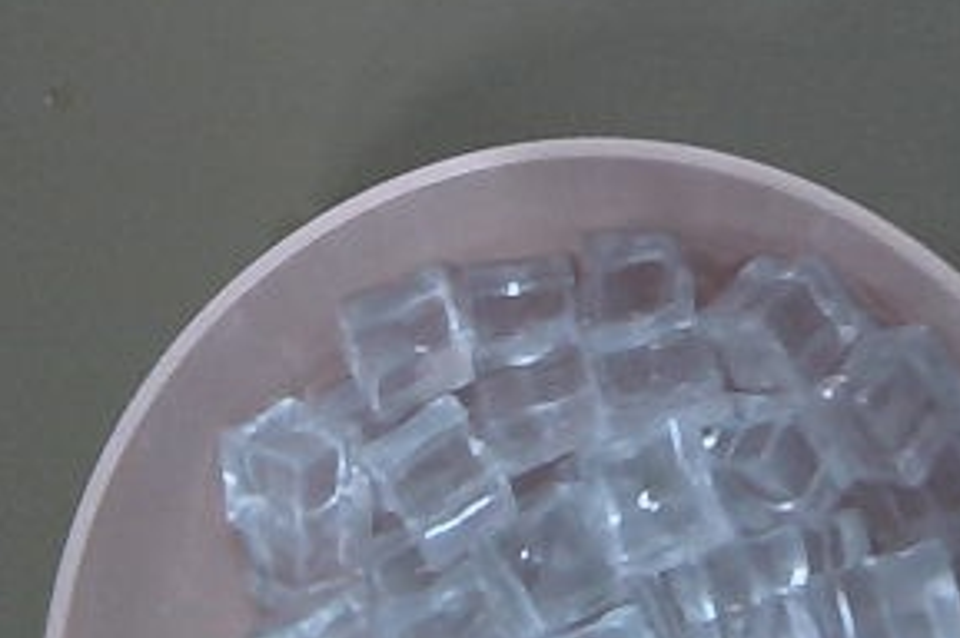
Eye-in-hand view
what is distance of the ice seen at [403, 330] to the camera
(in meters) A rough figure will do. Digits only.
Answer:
0.32
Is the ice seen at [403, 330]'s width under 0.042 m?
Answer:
Yes.
